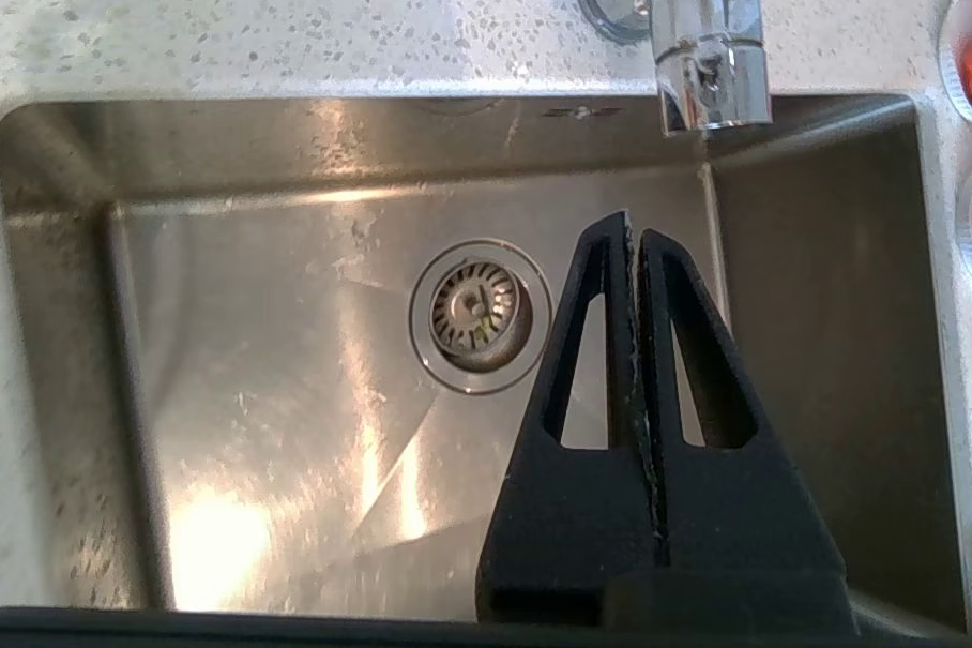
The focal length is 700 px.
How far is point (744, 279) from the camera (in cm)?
59.9
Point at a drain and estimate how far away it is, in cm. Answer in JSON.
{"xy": [479, 301], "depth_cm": 51.5}
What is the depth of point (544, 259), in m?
0.55
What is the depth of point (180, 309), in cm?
40.9
